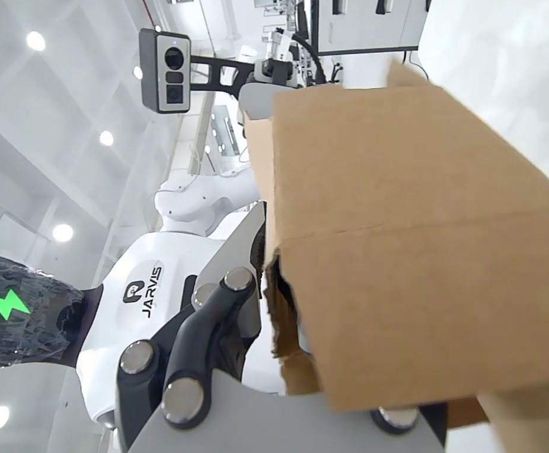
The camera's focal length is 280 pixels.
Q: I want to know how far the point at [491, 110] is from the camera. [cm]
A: about 37.6 cm
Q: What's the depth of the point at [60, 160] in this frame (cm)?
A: about 394.0 cm
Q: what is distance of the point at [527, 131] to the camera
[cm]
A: about 31.4 cm
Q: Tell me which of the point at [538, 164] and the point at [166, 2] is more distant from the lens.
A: the point at [166, 2]
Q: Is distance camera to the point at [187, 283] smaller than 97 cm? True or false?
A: true
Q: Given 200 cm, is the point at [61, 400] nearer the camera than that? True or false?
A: false
